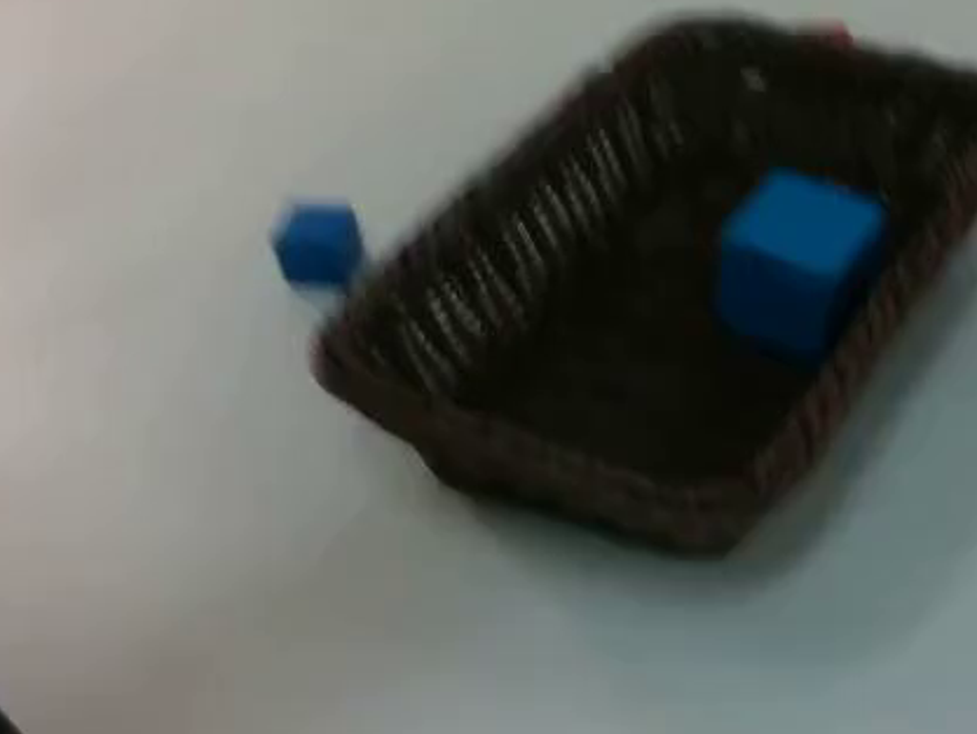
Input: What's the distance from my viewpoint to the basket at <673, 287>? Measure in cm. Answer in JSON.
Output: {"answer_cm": 61.4}
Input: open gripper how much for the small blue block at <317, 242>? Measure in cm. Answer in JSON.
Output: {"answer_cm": 3.8}
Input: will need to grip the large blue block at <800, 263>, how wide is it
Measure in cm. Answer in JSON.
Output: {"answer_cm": 5.6}
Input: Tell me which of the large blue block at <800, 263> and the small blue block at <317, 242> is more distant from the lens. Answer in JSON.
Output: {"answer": "small blue block"}
